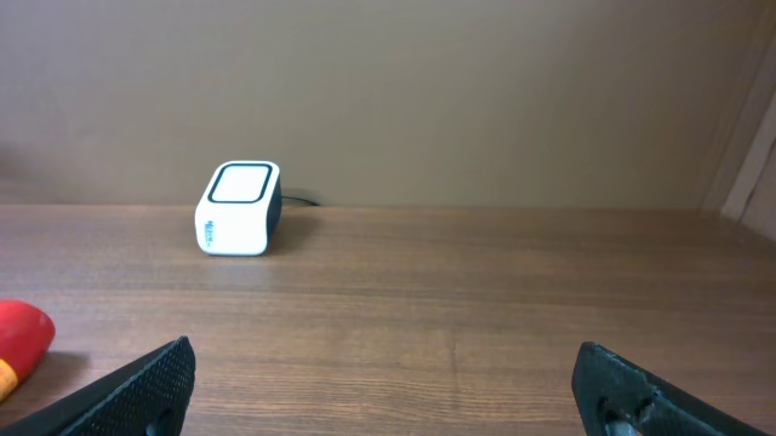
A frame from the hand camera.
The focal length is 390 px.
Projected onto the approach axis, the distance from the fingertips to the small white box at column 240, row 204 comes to 38 centimeters.
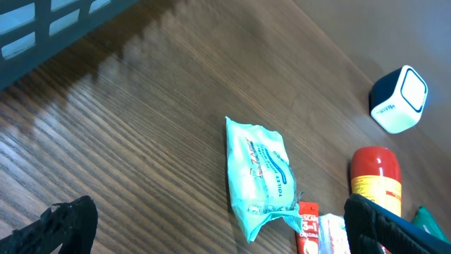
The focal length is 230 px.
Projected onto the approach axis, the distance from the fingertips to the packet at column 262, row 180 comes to 9 centimeters.
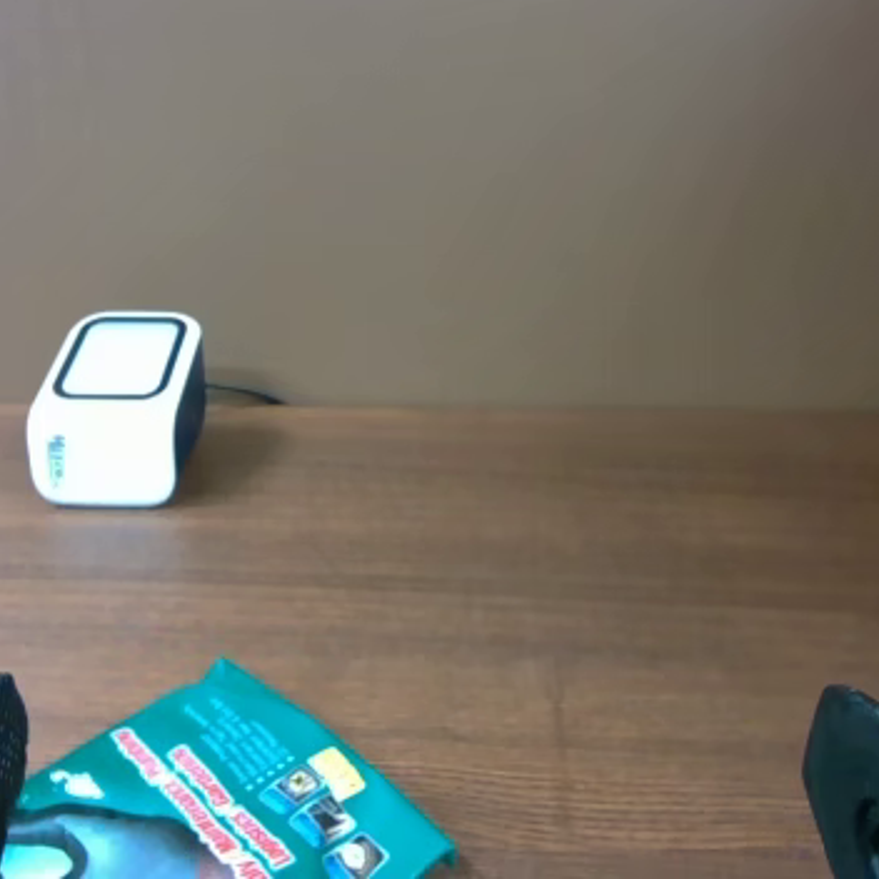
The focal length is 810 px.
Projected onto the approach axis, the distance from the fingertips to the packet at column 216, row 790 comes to 13 centimeters.
